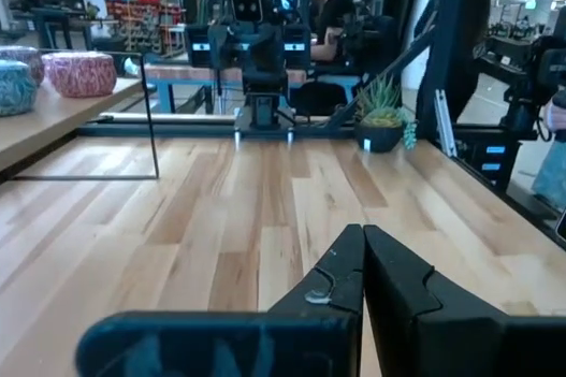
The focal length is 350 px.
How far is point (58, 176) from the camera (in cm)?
52.0
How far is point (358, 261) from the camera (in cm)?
8.0
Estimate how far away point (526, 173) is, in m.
2.827
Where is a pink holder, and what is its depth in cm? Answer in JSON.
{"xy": [81, 71], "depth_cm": 35.0}
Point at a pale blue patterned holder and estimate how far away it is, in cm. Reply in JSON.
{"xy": [9, 82], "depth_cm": 27.9}
